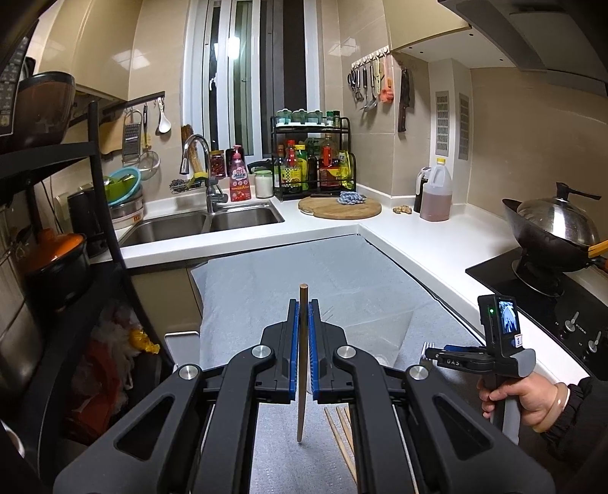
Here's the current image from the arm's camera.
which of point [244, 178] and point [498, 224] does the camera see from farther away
Point [244, 178]

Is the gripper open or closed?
Closed around an object

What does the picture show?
A gripper holds a wooden stick upright over a grey-covered surface in a kitchen, with a sink, bottles, a stove and a hand holding another device in view.

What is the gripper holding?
A thin wooden stick, like a chopstick

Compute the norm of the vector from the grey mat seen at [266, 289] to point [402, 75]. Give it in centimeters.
Approx. 94.9 cm

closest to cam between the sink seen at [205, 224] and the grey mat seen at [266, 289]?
The grey mat

